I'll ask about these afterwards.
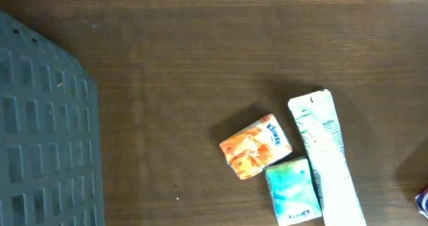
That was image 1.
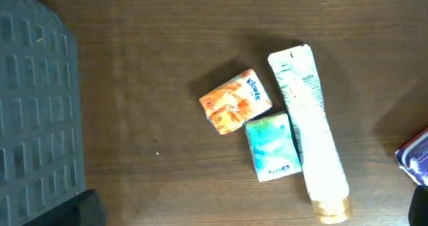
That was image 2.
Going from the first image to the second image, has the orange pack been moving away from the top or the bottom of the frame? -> The bottom.
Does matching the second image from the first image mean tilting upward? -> No.
